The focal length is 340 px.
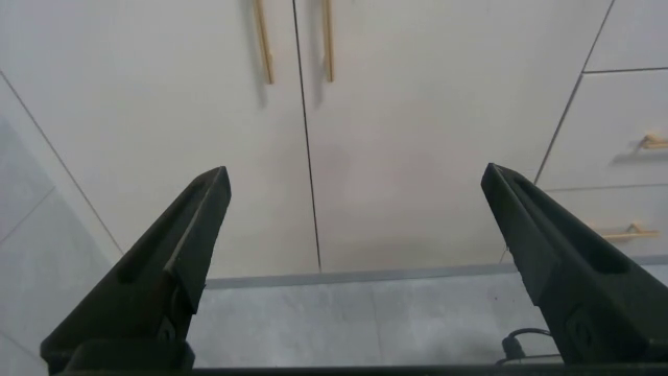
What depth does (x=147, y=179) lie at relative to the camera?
559 millimetres

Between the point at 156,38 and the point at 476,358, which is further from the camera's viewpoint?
the point at 476,358

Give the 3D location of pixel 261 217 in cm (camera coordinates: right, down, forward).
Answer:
(-13.0, 4.5, 62.3)

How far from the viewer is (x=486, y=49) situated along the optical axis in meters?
0.436

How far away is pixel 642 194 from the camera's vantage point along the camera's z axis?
0.621 meters

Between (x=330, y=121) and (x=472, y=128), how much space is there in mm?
217

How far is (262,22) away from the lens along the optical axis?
15.79 inches

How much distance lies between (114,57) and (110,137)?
0.426 ft

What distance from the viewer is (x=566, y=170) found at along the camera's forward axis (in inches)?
22.64

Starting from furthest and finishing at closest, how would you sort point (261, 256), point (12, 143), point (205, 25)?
point (261, 256) → point (12, 143) → point (205, 25)

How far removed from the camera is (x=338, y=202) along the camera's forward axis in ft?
1.980

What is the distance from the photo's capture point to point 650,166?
57.7cm

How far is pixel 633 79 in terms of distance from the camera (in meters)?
0.470

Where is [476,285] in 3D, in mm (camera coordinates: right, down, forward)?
(357, 229, 832)

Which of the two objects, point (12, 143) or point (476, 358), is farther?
point (476, 358)

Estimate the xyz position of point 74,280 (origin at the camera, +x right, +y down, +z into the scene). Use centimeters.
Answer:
(-47.5, 16.1, 61.8)

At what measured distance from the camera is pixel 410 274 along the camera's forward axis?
840 mm

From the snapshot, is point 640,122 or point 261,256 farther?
point 261,256

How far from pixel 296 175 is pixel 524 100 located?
1.184 ft

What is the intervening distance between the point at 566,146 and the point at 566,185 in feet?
0.300

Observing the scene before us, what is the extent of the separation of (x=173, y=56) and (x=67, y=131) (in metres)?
0.218

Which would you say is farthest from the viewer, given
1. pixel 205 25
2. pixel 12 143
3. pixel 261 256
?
pixel 261 256

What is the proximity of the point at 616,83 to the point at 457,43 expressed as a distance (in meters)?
0.248
